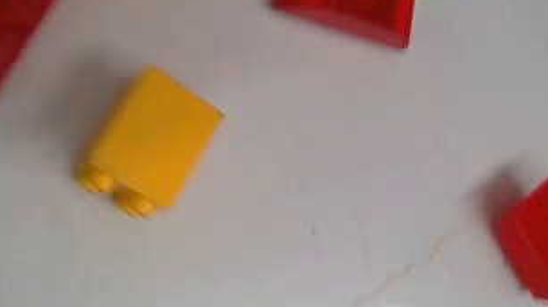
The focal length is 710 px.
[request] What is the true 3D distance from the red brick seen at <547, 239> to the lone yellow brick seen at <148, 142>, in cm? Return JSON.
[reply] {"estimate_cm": 18.4}
